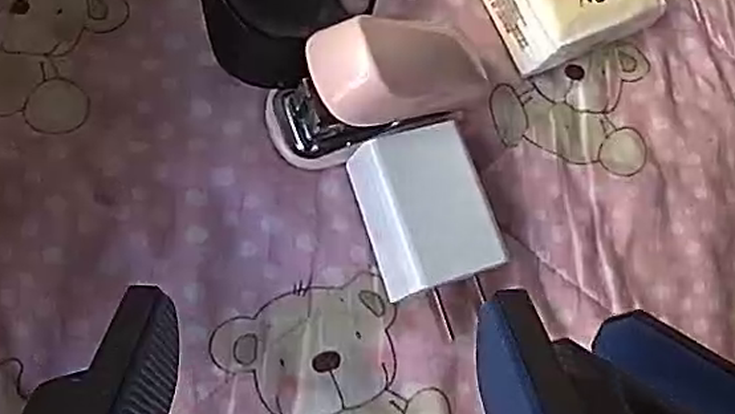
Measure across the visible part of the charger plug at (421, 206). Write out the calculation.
Actual size ≈ 3.3 cm
Edge pixels: (364, 225), (482, 186)
Size in pixels = √((482 - 364)² + (225 - 186)²) = 124 px
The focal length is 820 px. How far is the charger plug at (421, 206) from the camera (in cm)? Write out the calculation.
Depth = focal length × actual size / size in pixels = 820 × 3.3 / 124 = 21.8 cm
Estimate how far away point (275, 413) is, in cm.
19.6
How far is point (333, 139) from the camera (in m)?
0.23
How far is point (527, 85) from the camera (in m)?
0.26
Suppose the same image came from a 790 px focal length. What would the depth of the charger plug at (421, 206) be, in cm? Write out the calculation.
Depth = focal length × actual size / size in pixels = 790 × 3.3 / 124 = 21.0 cm
